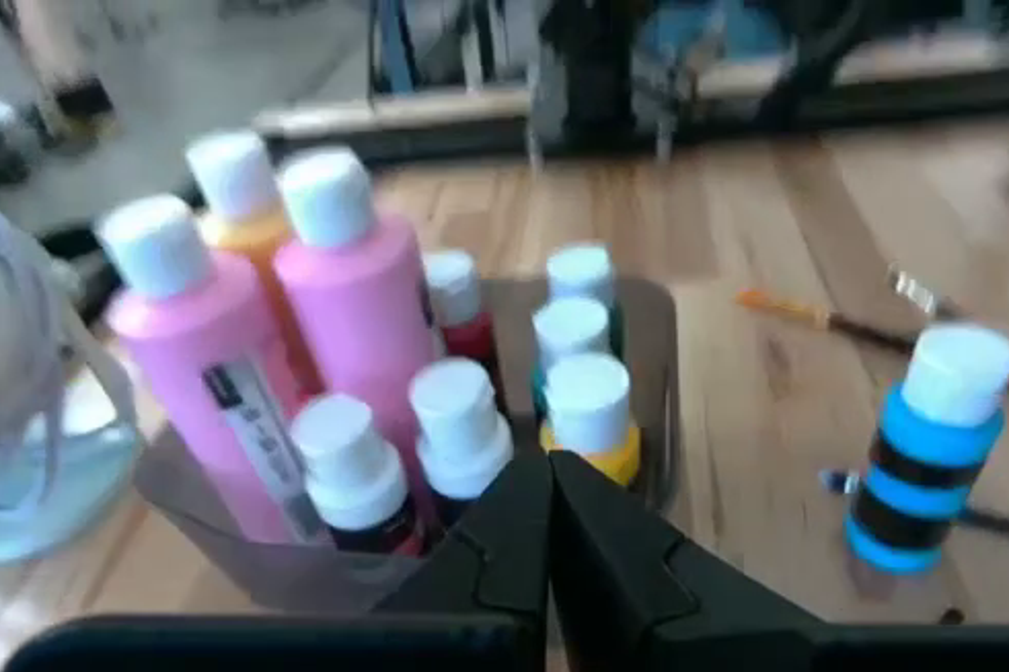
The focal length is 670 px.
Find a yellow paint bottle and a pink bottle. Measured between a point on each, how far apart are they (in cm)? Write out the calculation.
Yellow paint bottle: pixel (592, 430), depth ≈ 20.3 cm
Pink bottle: pixel (190, 319), depth ≈ 20.7 cm
Gap in the image plane ≈ 12.9 cm
Depth gap = 20.7 - 20.3 = 0.4 cm
Straight-line distance = √(gap in the image plane² + depth gap²) = √(12.9² + 0.4²) = 12.9 cm
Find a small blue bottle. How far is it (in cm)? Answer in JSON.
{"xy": [940, 424], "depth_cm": 20.7}
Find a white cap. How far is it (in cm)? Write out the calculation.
Pixel: (966, 358)
Edge pixels: (934, 420), (980, 328)
Apparent span = √((980 - 934)² + (420 - 328)²) = 103 px
Real span ≈ 3.1 cm
Distance from the camera = focal length × real span / apparent span = 670 × 3.1 / 103 = 20.2 cm
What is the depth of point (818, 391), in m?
0.33
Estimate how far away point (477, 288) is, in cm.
27.8
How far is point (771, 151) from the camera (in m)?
0.53
